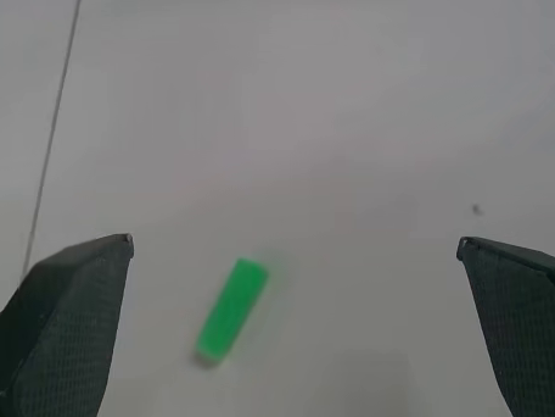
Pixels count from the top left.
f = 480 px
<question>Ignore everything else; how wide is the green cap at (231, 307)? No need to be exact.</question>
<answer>1 cm.</answer>
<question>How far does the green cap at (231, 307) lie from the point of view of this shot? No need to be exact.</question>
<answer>15 cm.</answer>
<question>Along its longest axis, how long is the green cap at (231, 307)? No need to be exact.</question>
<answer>3 cm.</answer>
